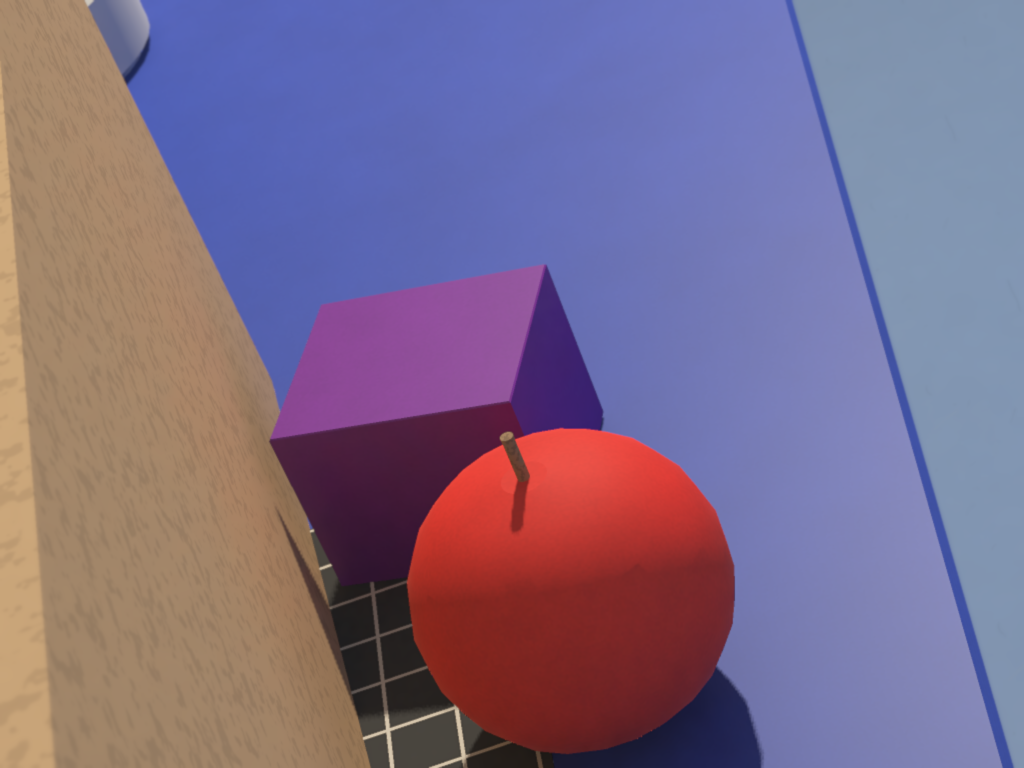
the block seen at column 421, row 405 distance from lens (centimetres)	47
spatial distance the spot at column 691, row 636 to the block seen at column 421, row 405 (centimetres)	9
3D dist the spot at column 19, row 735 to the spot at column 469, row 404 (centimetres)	25
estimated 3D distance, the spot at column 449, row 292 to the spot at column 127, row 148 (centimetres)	8
